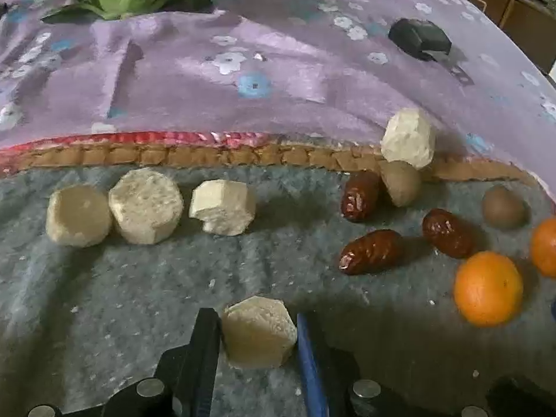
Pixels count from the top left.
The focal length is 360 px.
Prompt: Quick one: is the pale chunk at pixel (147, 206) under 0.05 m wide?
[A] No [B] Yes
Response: [B] Yes

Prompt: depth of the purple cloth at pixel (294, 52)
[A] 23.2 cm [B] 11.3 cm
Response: [A] 23.2 cm

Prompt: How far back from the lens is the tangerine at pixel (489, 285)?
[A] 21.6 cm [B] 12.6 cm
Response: [B] 12.6 cm

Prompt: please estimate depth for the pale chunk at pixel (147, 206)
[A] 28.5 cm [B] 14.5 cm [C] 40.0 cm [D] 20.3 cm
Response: [B] 14.5 cm

